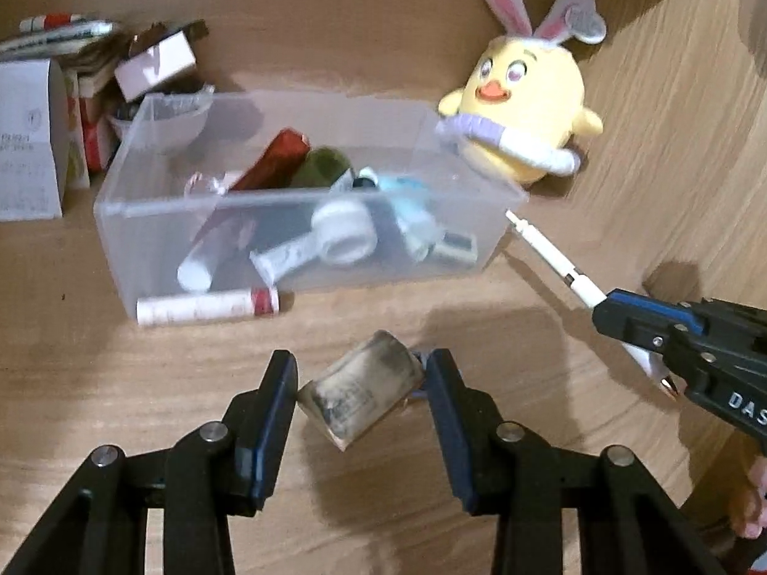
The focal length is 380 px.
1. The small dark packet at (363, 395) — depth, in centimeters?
11.6 centimeters
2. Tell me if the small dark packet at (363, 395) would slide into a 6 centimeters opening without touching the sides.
yes
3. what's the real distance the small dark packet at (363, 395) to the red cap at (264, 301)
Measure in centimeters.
11.2 centimeters
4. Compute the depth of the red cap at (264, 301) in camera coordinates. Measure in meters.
0.210 meters
